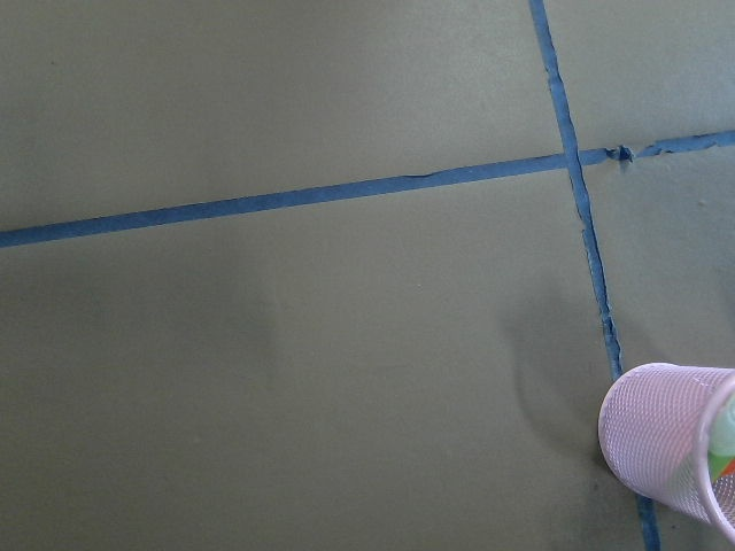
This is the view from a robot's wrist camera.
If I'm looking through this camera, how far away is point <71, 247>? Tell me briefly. Point <71, 247> sits 32.8 cm from the camera.
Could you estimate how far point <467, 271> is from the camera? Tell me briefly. The camera depth at point <467, 271> is 33.9 cm.
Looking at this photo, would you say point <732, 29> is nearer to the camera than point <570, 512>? nope
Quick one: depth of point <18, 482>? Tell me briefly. The distance between the lens and point <18, 482> is 30.8 cm.
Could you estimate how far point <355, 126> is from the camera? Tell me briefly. Point <355, 126> is at a depth of 34.9 cm.
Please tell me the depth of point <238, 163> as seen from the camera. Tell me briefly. Point <238, 163> has a depth from the camera of 34.1 cm.
